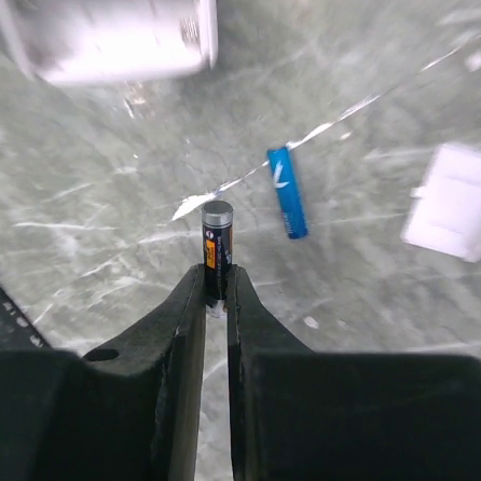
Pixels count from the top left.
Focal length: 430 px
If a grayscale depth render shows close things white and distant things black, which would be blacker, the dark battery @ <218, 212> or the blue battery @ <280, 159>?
the blue battery
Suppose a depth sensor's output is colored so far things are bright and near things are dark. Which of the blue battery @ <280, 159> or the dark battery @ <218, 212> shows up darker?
the dark battery
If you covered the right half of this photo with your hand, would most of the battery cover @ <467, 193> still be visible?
no
